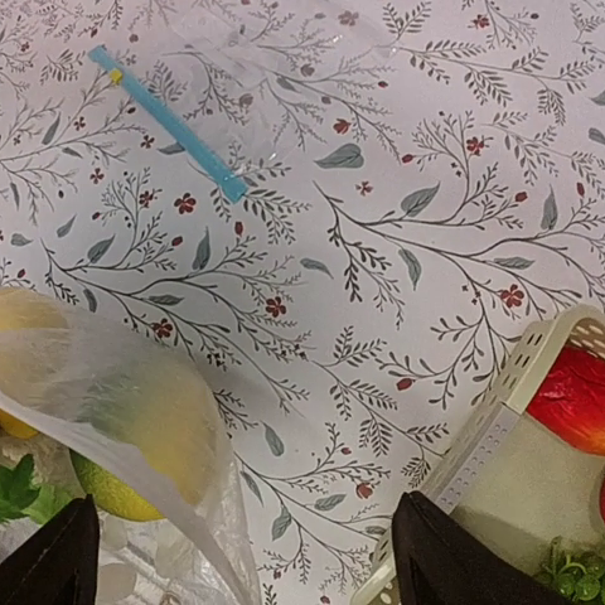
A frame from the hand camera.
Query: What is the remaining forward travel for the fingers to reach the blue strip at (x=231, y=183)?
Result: Around 10.0in forward.
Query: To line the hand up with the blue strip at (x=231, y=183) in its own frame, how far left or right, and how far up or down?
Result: It's 0.3in left and 1.3in up in the gripper's frame.
